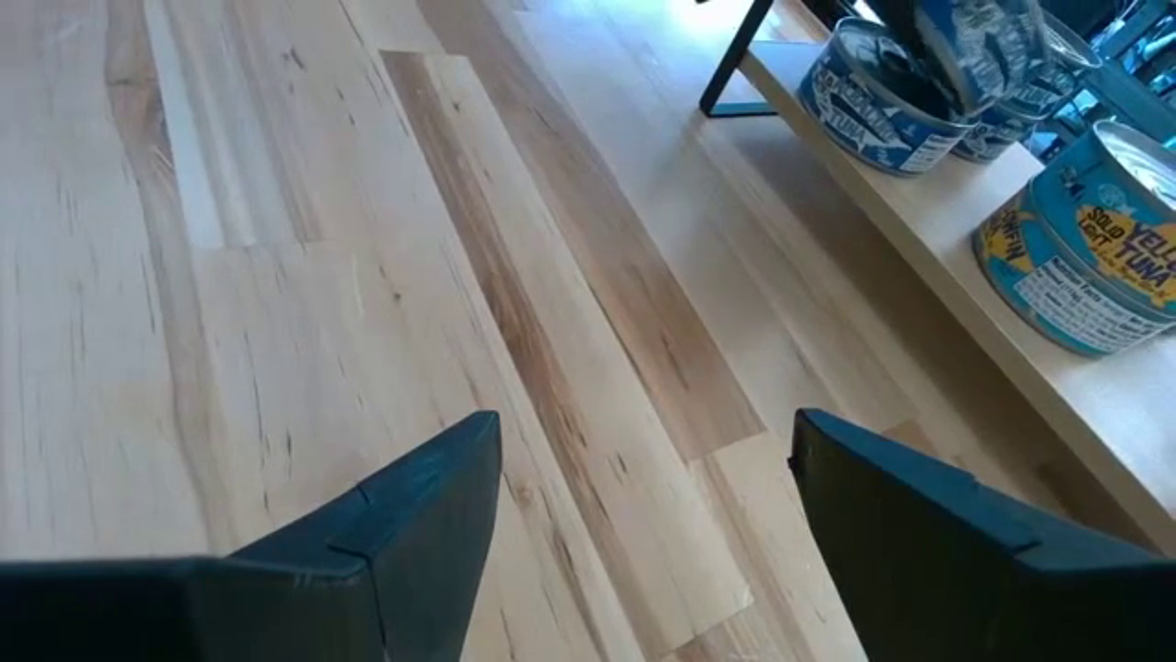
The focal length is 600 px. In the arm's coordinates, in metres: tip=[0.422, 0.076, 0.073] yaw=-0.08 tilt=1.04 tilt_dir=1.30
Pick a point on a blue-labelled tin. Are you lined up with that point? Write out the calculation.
Blue-labelled tin: pixel (879, 109)
Going straight down, the gripper lands at: (543, 564)
Gap right in the picture ≈ 0.130 m
Gap up in the picture ≈ 0.200 m
Picture right, in the arm's axes = (cos(yaw), sin(yaw)) = (cos(-0.08), sin(-0.08)) = (0.997, -0.080)
Picture up, in the arm's axes = (-sin(yaw), cos(yaw)) = (0.080, 0.997)
Move = gap right × picture right + gap up × picture up = 0.130 × (0.997, -0.080) + 0.200 × (0.080, 0.997) = (0.146, 0.189) m
Target = tip + move = (0.422, 0.076) + (0.146, 0.189) = (0.568, 0.265) m
Length of the move = √(0.146² + 0.189²) = 0.239 m
Lined up (within 0.02 m)? 0.239 ≥ 0.02, so no
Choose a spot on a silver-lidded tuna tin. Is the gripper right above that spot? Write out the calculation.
Silver-lidded tuna tin: pixel (1051, 89)
Going straight down, the gripper lands at: (543, 564)
Gap right in the picture ≈ 0.238 m
Gap up in the picture ≈ 0.243 m
Picture right, in the arm's axes = (cos(yaw), sin(yaw)) = (cos(-0.08), sin(-0.08)) = (0.997, -0.080)
Picture up, in the arm's axes = (-sin(yaw), cos(yaw)) = (0.080, 0.997)
Move = gap right × picture right + gap up × picture up = 0.238 × (0.997, -0.080) + 0.243 × (0.080, 0.997) = (0.257, 0.223) m
Target = tip + move = (0.422, 0.076) + (0.257, 0.223) = (0.679, 0.299) m
Length of the move = √(0.257² + 0.223²) = 0.340 m
Lined up (within 0.02 m)? 0.340 ≥ 0.02, so no
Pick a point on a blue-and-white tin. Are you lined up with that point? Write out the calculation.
Blue-and-white tin: pixel (1006, 125)
Going straight down, the gripper lands at: (543, 564)
Gap right in the picture ≈ 0.232 m
Gap up in the picture ≈ 0.242 m
Picture right, in the arm's axes = (cos(yaw), sin(yaw)) = (cos(-0.08), sin(-0.08)) = (0.997, -0.080)
Picture up, in the arm's axes = (-sin(yaw), cos(yaw)) = (0.080, 0.997)
Move = gap right × picture right + gap up × picture up = 0.232 × (0.997, -0.080) + 0.242 × (0.080, 0.997) = (0.251, 0.223) m
Target = tip + move = (0.422, 0.076) + (0.251, 0.223) = (0.673, 0.299) m
Length of the move = √(0.251² + 0.223²) = 0.336 m
Lined up (within 0.02 m)? 0.336 ≥ 0.02, so no
